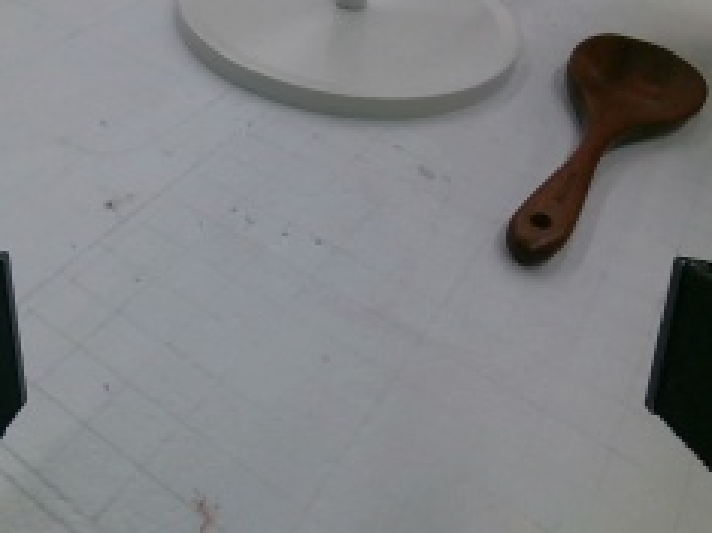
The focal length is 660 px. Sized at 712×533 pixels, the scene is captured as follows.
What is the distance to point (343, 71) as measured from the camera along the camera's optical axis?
35.0 centimetres

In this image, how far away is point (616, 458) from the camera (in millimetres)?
231

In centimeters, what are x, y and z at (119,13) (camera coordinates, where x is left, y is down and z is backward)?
(14.2, -15.3, -37.7)

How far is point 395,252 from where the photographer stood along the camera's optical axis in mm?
279

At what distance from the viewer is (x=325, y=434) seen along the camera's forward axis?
0.216 metres

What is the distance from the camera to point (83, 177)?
0.276 metres

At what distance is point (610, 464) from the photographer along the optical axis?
230 millimetres

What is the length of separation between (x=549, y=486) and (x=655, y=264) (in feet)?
0.420

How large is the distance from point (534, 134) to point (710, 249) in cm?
9.9

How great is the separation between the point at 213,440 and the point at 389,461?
0.056m

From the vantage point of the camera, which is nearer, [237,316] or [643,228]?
[237,316]

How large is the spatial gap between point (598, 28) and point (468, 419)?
336mm

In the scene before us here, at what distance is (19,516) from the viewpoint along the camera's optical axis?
0.178 m

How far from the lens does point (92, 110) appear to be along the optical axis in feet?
1.015

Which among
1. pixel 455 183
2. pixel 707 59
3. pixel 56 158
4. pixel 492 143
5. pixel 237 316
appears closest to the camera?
pixel 237 316

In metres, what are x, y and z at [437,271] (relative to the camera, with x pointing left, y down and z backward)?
(-0.032, 0.002, -0.277)

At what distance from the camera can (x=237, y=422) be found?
213 millimetres

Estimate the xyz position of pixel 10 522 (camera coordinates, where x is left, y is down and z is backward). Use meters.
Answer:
(0.098, 0.073, -0.177)

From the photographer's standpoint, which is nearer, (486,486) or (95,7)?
(486,486)

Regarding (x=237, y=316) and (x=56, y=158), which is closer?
(x=237, y=316)

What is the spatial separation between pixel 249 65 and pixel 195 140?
61 mm

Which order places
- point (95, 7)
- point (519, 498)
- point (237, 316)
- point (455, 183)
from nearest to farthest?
point (519, 498)
point (237, 316)
point (455, 183)
point (95, 7)

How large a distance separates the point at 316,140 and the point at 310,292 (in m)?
0.098
